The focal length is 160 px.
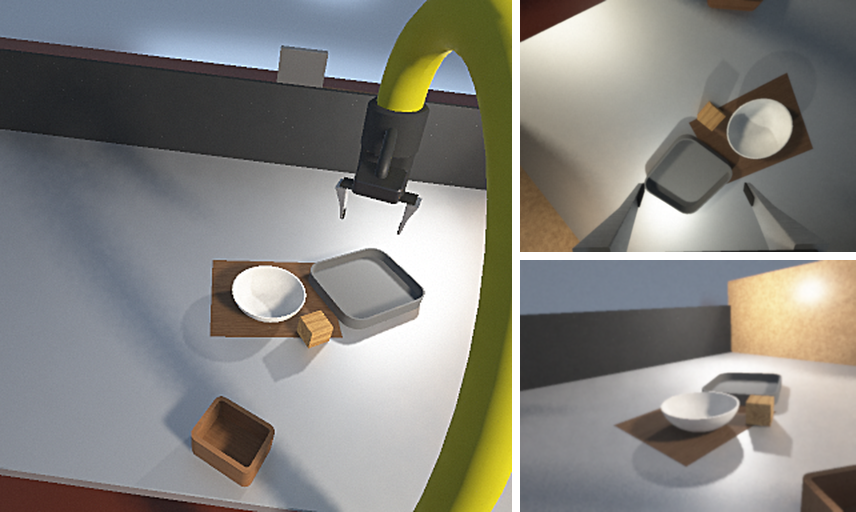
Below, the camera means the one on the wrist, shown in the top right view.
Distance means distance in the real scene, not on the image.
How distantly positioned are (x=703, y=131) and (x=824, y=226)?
52.9 centimetres

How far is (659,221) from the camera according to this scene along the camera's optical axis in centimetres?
55.7

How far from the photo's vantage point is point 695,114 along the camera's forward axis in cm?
42.7

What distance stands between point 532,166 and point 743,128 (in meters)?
0.66

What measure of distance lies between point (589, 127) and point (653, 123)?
7.27 inches

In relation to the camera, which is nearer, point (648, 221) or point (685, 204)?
point (685, 204)

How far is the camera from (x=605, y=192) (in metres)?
0.53

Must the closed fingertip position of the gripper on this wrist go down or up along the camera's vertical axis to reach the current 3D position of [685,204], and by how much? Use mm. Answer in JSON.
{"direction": "down", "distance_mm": 208}

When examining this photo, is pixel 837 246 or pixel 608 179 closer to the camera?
pixel 608 179

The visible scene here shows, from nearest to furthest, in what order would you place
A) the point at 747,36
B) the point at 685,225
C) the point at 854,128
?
the point at 747,36
the point at 854,128
the point at 685,225

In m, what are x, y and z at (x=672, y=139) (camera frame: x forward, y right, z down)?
(0.453, -0.044, 0.038)

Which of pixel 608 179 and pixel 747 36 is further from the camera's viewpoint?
pixel 608 179

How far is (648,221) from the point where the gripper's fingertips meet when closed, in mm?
535

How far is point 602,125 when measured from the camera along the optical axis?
1.472 ft

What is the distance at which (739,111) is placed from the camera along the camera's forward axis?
39.9cm

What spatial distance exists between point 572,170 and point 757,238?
26.33 inches

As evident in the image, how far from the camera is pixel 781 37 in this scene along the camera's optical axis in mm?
361

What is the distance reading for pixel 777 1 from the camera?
340 millimetres

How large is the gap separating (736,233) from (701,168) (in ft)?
0.96

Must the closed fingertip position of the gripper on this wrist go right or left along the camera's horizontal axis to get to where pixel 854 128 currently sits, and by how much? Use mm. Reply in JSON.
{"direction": "right", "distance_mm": 435}

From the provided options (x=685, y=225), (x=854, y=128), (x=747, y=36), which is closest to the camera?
(x=747, y=36)

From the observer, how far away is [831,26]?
1.149ft

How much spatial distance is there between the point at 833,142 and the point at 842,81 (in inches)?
6.51

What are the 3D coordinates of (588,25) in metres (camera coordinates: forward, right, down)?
(0.370, -0.231, -0.233)

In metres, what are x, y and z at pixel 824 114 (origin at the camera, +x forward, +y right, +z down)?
(0.413, 0.354, -0.030)

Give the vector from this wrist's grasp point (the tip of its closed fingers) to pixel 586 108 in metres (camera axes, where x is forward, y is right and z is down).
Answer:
(0.304, -0.283, -0.097)

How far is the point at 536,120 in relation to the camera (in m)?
0.45
